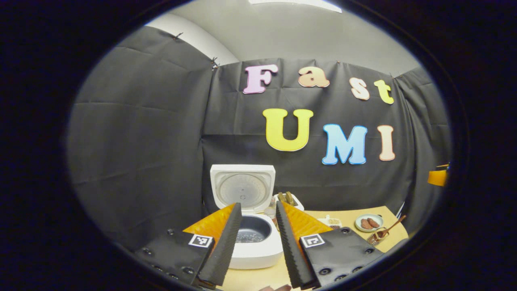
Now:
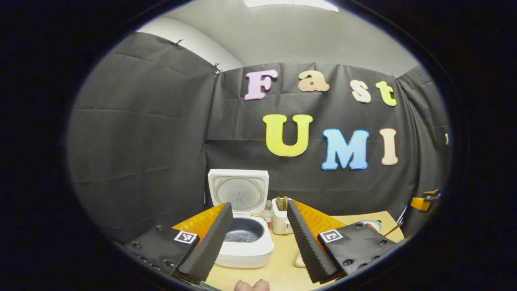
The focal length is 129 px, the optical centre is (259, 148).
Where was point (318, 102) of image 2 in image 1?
[319, 97]
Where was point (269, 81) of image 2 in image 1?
[269, 75]
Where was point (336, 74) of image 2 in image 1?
[336, 71]
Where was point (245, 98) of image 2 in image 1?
[244, 91]
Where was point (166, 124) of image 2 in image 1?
[162, 118]
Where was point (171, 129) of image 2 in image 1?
[167, 123]
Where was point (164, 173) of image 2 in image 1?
[160, 170]
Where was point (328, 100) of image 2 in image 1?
[328, 96]
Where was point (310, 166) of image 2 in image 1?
[311, 161]
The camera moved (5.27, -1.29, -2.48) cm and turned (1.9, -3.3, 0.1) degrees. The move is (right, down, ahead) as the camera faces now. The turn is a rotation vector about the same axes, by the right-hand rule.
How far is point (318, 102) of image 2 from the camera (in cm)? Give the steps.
Same point in image 1: (319, 97)
Lens distortion: too large to triangulate
Depth by eye ≈ 86.0 cm
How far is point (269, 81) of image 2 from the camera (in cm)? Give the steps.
Same point in image 1: (269, 75)
Lens distortion: too large to triangulate
Depth by eye ≈ 101.5 cm
